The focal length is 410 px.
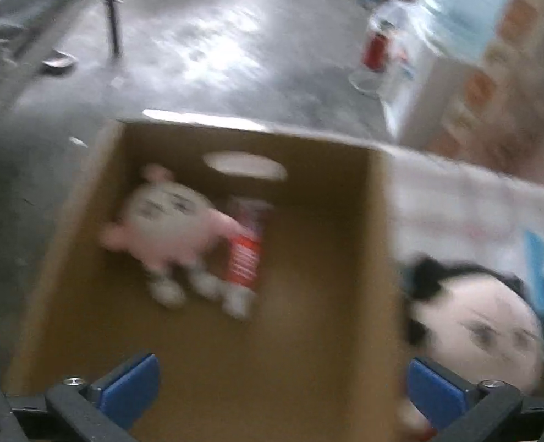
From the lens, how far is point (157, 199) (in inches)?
15.29

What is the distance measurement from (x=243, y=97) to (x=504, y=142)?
767 millimetres

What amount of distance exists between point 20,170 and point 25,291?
0.382 metres

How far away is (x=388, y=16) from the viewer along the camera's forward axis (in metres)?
1.331

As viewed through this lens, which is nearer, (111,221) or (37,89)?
(111,221)

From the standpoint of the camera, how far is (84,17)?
1.489m

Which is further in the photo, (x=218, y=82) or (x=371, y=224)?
(x=218, y=82)

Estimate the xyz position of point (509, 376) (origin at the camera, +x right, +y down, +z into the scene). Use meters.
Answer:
(0.197, 0.125, 0.284)

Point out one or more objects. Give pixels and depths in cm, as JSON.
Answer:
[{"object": "open cardboard box", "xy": [63, 229], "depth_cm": 31.7}, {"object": "red tube", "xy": [246, 251], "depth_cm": 42.2}, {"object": "pink round plush toy", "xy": [166, 229], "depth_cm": 38.2}, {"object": "red bottle", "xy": [375, 47], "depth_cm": 133.9}]

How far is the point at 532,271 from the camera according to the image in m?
0.374

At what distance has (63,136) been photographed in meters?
1.071

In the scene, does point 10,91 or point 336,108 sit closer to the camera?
point 10,91

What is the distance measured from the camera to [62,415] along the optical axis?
0.238ft

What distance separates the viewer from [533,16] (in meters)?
0.562

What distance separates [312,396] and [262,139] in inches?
10.01

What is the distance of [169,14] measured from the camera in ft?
5.011

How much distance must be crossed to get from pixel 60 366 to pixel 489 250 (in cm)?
49.2

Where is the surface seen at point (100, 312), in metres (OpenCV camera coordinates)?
(-0.173, 0.089, 0.381)
